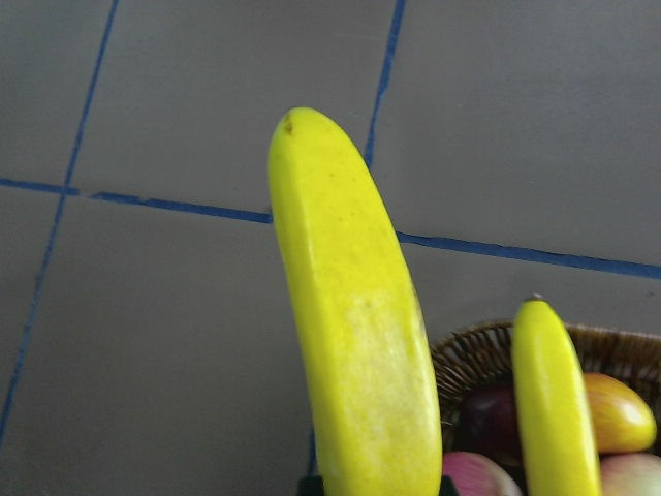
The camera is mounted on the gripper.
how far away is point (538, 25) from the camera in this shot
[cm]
The z-distance from the camera to point (538, 25) is 43.0 cm.
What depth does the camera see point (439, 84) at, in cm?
Looking through the camera, point (439, 84) is about 45.3 cm away.
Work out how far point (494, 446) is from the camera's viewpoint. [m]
The depth of point (494, 446) is 0.331 m.
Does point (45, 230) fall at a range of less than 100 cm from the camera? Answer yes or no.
yes
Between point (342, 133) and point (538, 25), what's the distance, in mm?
Point (342, 133) and point (538, 25) are 361 mm apart.
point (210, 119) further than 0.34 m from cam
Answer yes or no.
yes
